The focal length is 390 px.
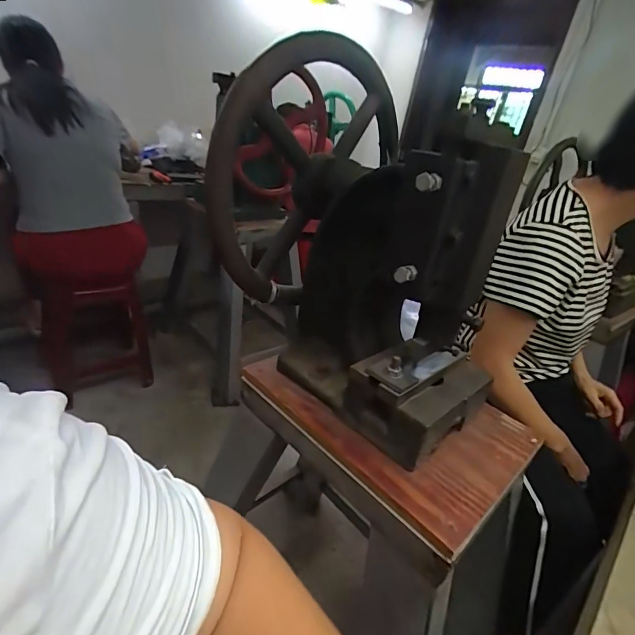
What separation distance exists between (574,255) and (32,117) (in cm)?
142.7

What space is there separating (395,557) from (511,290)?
0.513 meters

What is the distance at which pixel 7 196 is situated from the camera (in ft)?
3.796

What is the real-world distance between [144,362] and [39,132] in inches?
33.68

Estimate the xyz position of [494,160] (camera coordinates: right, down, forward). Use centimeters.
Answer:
(18.7, -16.6, 41.8)

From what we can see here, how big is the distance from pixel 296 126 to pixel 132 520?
207.9cm

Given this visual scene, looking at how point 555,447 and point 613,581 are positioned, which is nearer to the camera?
point 613,581

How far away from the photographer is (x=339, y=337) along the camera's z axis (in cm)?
68.5

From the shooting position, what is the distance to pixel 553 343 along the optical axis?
0.834m

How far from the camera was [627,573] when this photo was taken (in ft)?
1.289

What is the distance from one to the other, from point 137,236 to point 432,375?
3.810ft

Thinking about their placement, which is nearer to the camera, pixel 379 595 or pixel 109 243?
pixel 379 595

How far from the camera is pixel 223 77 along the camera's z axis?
1.388 metres

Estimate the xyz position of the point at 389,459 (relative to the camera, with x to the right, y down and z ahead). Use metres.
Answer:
(0.097, 0.189, 0.526)

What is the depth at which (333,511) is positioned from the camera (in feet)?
3.794

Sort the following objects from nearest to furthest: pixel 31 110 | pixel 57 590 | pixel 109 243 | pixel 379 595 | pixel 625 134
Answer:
pixel 57 590, pixel 379 595, pixel 625 134, pixel 31 110, pixel 109 243

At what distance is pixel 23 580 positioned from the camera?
12.6 cm

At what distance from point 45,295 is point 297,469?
99.5 centimetres

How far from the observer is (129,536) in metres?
0.182

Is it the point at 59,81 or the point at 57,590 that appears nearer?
the point at 57,590

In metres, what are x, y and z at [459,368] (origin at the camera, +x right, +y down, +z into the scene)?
(0.216, 0.078, 0.598)

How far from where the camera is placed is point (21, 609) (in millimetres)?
126

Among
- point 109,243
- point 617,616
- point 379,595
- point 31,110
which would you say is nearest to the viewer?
point 617,616
